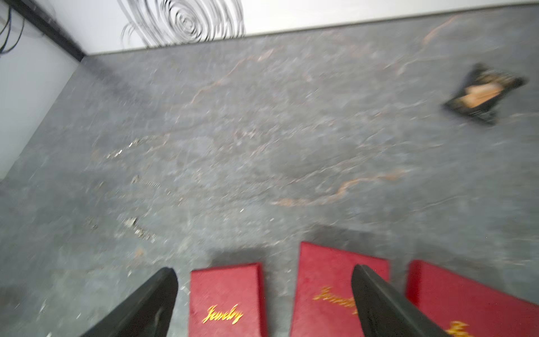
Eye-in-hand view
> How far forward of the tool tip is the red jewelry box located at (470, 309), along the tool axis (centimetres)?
2.9
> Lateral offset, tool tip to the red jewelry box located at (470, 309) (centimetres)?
17.0 to the right
